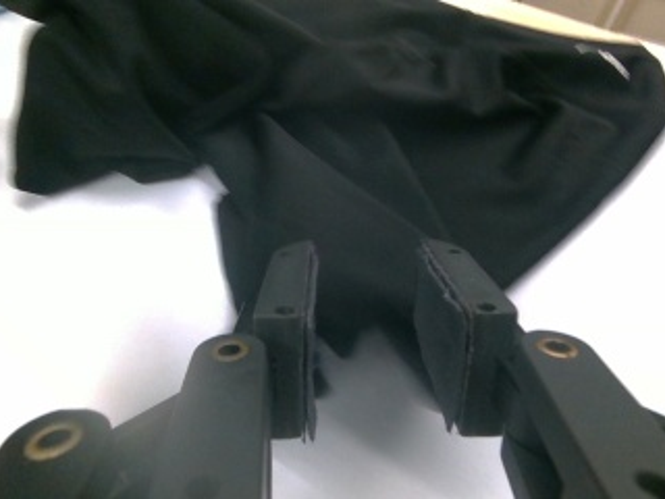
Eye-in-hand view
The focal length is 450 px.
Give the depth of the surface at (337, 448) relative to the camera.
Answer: 15.1 centimetres
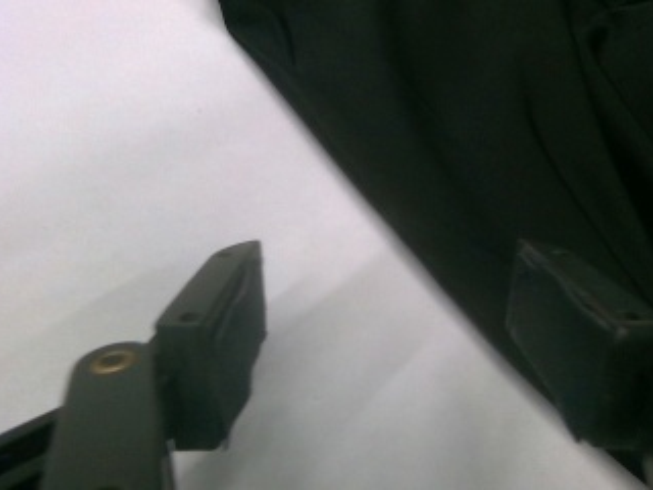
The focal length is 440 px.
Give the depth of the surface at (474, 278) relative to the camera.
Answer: 13.2 centimetres
